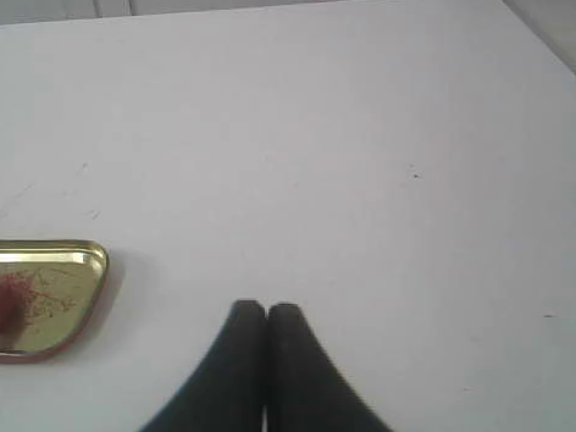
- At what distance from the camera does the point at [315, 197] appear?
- It's 39.7 cm away.
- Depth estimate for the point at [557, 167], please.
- Around 40.2 cm.
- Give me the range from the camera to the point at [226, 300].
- The point at [226, 300] sits about 33.3 cm away.
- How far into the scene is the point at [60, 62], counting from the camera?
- 58.5 cm, roughly.
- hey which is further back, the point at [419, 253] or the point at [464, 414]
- The point at [419, 253] sits farther back.
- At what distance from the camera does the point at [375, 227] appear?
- Close to 37.0 cm.
